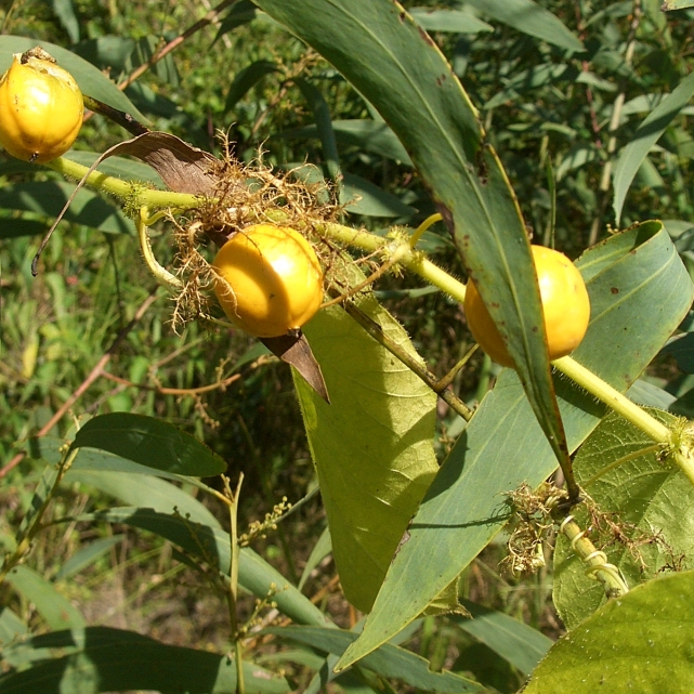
[request] please estimate depth for the broad green leaf at (509, 423)
Measure in m.
[reply] about 0.263 meters
[request] please estimate depth for the yellow-green stem at (679, 459)
Measure in m.
[reply] about 0.248 meters
[request] please estimate depth for the yellow fruit at (553, 302)
Measure in m.
[reply] about 0.226 meters
[request] please estimate depth for the sunlit leaf at (367, 443)
Measure in m.
[reply] about 0.288 meters
